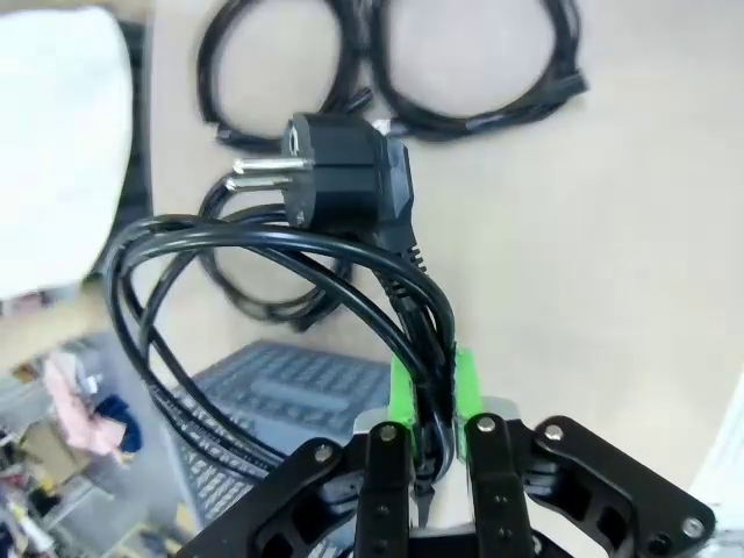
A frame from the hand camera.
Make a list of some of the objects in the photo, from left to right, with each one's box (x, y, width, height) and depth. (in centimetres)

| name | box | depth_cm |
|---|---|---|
| white paper sheet | [0, 8, 133, 291] | 31.5 |
| pink cloth | [43, 351, 83, 104] | 194.6 |
| gray keyboard | [173, 342, 216, 185] | 30.5 |
| coiled black cable | [196, 0, 176, 153] | 30.6 |
| coiled black cable | [199, 174, 154, 158] | 35.7 |

